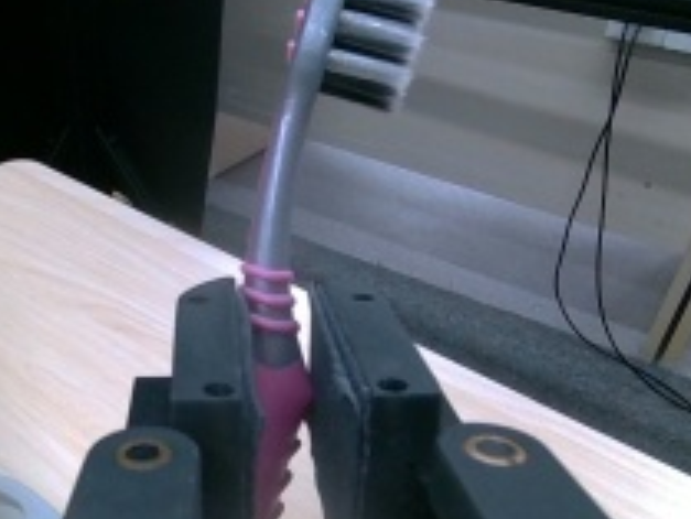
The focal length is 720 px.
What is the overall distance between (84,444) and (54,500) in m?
0.039

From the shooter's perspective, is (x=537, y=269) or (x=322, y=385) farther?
(x=537, y=269)

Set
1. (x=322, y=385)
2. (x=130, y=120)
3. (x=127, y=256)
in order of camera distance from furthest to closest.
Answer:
1. (x=130, y=120)
2. (x=127, y=256)
3. (x=322, y=385)

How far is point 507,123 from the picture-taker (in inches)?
58.15

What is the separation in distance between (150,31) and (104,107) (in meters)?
0.159

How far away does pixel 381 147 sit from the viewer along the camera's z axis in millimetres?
1654

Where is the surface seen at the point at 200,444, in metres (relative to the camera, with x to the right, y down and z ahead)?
(-0.015, 0.020, 0.074)

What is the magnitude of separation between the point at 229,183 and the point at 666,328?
45.47 inches

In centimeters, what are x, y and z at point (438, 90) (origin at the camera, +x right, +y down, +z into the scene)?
(17.6, -33.8, 152.3)

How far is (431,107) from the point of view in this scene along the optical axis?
154.4 centimetres

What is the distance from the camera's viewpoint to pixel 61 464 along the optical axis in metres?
0.350

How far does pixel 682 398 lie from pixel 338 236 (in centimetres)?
89.6

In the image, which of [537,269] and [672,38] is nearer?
[672,38]

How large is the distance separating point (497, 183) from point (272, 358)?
149.0 cm

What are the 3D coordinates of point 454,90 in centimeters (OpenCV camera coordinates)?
(20.5, -33.2, 150.3)

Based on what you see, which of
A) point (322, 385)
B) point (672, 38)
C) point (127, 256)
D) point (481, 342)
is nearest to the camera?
point (322, 385)

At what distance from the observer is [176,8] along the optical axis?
129.1 centimetres

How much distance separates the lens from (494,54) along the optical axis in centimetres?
142.7

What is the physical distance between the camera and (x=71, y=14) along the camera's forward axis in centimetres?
113.6

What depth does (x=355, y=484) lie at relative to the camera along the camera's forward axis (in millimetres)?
78

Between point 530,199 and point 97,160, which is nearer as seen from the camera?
point 97,160

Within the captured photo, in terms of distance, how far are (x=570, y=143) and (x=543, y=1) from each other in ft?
1.583

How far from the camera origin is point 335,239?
202.3 centimetres
